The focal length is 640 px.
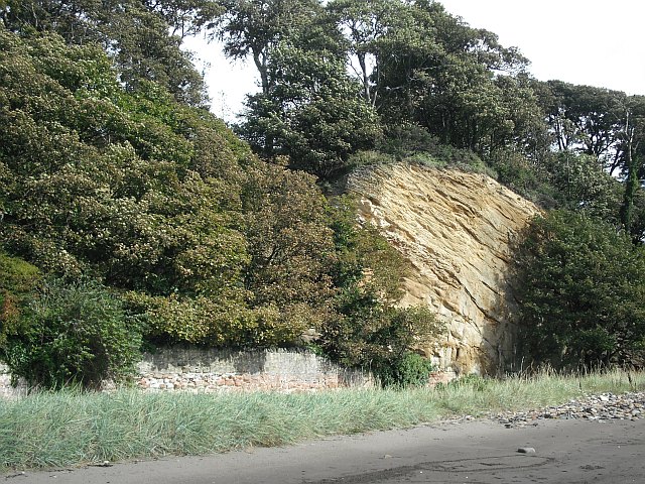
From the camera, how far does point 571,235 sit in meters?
30.8

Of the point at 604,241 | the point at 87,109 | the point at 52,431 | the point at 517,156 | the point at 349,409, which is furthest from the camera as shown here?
the point at 517,156

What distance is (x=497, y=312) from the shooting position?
3017cm

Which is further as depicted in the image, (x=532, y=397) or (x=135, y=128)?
(x=135, y=128)

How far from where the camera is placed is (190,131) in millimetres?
24172

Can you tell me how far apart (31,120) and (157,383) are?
27.3 feet

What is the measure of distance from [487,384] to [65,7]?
2256cm

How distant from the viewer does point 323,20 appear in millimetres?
34156

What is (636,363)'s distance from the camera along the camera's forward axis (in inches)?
1243

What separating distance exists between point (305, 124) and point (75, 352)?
18.0 metres

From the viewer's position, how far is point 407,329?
22.8m

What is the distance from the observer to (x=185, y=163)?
870 inches

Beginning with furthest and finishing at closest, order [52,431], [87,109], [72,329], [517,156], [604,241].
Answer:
[517,156] → [604,241] → [87,109] → [72,329] → [52,431]

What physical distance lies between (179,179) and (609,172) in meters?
35.3

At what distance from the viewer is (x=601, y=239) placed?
102ft

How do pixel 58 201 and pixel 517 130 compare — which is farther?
pixel 517 130

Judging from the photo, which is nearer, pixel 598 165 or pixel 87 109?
pixel 87 109

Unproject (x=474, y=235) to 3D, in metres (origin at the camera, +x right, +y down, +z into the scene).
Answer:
(7.33, -0.32, 30.97)

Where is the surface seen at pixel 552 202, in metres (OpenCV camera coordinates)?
(12.67, -2.19, 35.28)

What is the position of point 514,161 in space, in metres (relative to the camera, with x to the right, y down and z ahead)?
(10.83, -4.52, 36.16)

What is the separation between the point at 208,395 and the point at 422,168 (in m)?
21.1

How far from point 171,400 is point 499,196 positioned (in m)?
25.2

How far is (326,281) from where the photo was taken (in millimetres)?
22547
